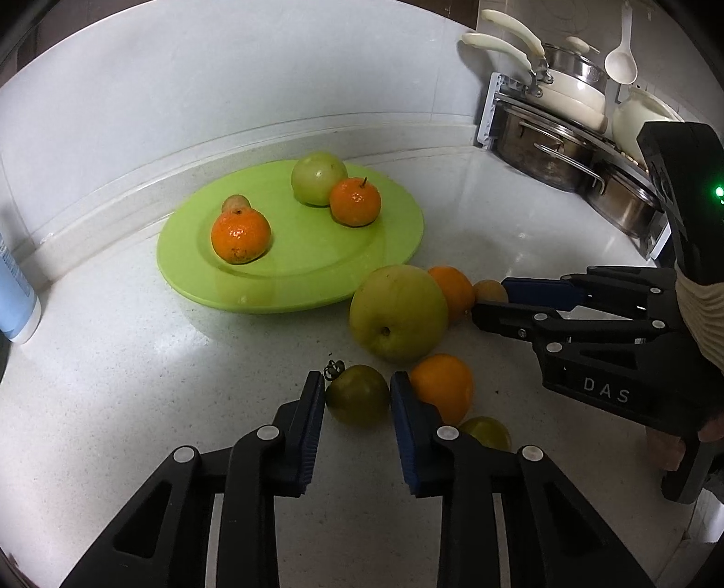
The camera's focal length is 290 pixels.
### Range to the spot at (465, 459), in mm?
63

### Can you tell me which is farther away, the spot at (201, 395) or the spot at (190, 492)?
spot at (201, 395)

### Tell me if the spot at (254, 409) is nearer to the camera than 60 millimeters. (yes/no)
No.

